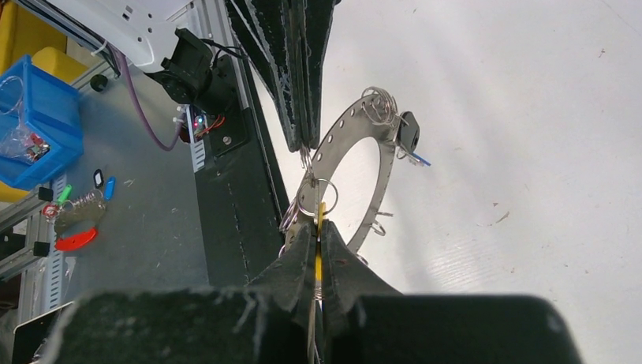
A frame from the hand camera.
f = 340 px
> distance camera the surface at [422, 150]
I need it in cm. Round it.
42 cm
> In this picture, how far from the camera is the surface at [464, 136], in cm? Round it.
41 cm
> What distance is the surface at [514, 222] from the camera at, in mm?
358 mm
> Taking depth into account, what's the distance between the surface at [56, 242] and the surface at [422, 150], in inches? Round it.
28 in
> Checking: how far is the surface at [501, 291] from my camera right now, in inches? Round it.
14 in
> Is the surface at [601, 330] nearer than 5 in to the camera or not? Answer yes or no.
No
